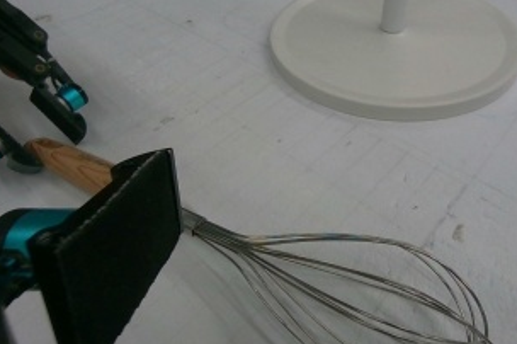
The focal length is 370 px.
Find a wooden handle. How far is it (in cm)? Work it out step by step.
Position in the image: (82, 169)
Opposite edges: (62, 175), (74, 149)
Span in pixels = √((74 - 62)² + (175 - 149)²) = 29 px
Physical span ≈ 1.6 cm
Depth = focal length · physical span / span in pixels = 370 · 1.6 / 29 = 20.4 cm
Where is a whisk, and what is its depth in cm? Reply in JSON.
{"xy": [298, 295], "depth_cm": 17.0}
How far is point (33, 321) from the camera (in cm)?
16.5
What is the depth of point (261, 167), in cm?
22.5
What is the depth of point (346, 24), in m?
0.321
